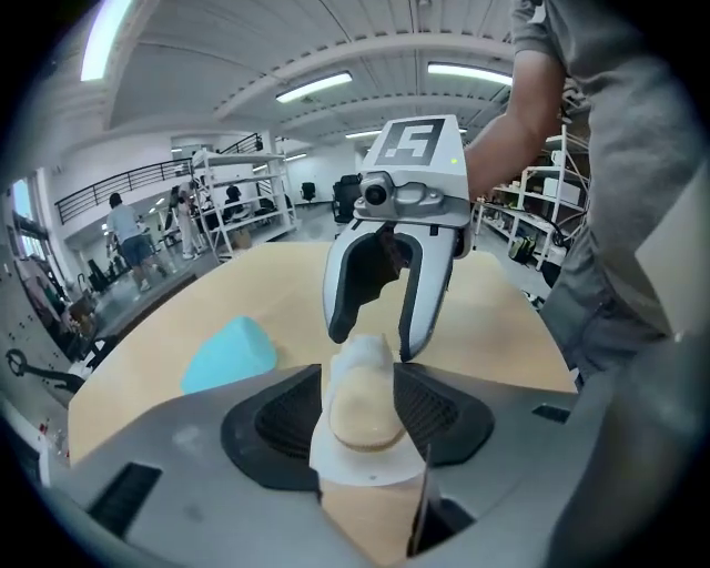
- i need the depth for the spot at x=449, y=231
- 11.4 cm
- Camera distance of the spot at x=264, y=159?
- 286.5 cm
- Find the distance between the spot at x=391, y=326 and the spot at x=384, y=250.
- 16.1 cm
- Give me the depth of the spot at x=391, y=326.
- 28.3 cm
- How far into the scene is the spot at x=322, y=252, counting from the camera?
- 57.5 cm
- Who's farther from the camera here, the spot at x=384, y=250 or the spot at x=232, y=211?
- the spot at x=232, y=211
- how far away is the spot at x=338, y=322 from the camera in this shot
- 13.1 cm
